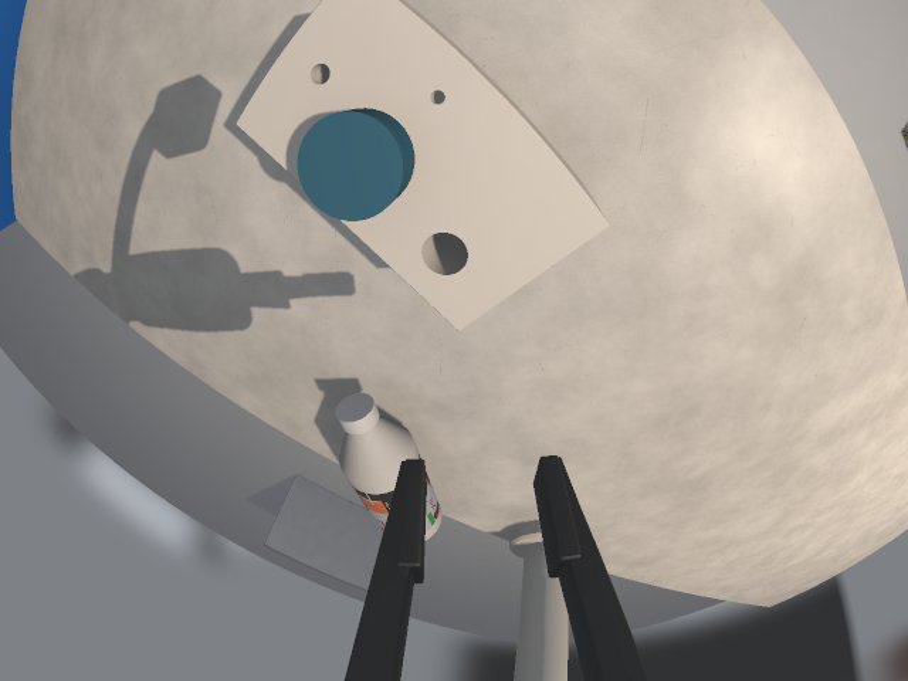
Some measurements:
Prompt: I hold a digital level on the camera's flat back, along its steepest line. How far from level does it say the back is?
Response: approximately 38 deg

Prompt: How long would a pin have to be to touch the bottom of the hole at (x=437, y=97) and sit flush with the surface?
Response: approximately 0.006m

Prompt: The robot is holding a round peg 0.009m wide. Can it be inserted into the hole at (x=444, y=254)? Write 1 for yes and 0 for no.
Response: 1

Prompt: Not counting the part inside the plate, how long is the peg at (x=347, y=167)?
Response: approximately 0.015m

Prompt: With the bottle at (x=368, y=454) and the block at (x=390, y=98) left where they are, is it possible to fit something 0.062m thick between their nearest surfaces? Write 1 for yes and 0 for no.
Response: 1

